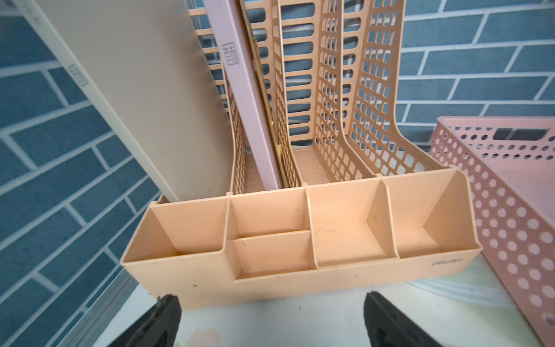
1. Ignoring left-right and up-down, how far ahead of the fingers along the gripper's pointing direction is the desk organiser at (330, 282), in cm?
approx. 6.9cm
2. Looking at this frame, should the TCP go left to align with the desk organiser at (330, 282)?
no
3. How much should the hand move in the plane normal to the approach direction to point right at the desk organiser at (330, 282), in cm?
right: 5.9cm, then down: 7.8cm
